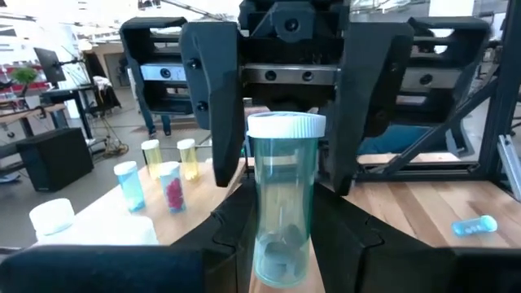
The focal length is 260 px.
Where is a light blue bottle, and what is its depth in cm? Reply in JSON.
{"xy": [483, 224], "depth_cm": 44.4}
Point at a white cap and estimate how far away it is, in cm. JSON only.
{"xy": [270, 124], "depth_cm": 8.5}
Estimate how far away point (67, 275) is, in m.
0.035
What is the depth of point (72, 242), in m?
0.259
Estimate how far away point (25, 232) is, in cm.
211.2
